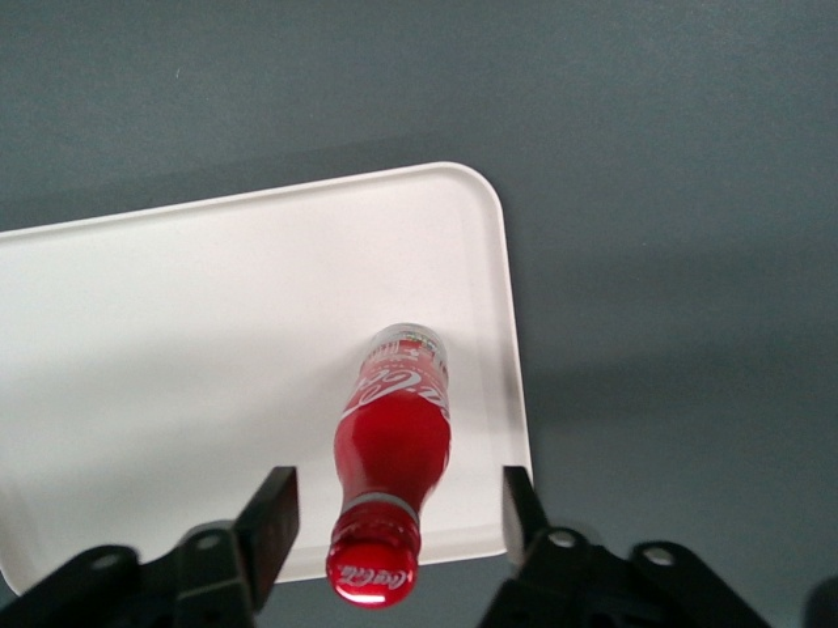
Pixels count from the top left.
> Still short of the tray at pixel x=172, y=339 after the jaws advance 40 centimetres straight ahead?
A) No
B) Yes
A
